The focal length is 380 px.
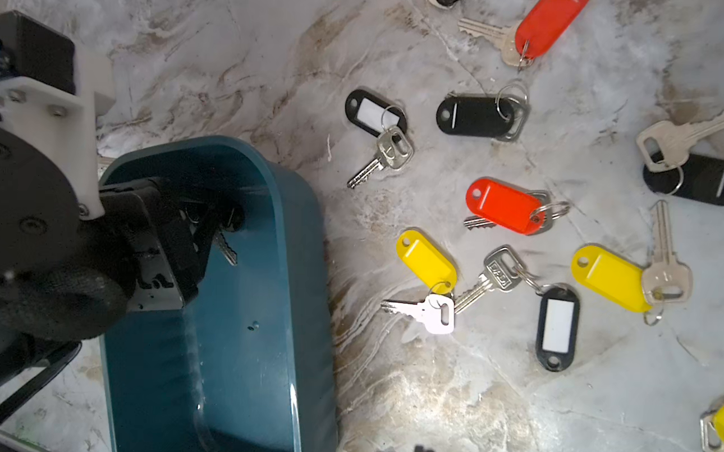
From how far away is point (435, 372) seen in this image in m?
0.247

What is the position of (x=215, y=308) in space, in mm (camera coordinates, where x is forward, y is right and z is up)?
(327, -120, -65)

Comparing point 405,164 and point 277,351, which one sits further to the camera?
point 277,351

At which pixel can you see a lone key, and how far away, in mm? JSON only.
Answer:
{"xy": [228, 253], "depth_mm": 317}

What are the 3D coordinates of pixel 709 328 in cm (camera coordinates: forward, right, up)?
(18.0, 18.7, -5.1)

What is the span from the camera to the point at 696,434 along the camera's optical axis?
0.181 meters

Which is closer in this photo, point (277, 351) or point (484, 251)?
point (484, 251)

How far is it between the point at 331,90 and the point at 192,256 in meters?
0.141

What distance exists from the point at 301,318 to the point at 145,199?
0.327 feet

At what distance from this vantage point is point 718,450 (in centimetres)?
17.7

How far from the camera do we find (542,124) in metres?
0.219

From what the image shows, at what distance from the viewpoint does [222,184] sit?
312 millimetres

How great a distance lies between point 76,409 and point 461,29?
494mm

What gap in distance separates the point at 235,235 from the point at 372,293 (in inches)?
4.91

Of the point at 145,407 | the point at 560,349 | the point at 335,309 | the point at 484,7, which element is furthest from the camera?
the point at 145,407

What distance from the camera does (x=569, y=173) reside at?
212 mm

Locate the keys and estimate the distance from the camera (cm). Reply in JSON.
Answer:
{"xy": [504, 206], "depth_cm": 22.4}

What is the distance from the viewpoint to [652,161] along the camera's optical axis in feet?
0.622

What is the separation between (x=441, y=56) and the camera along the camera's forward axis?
0.808 ft
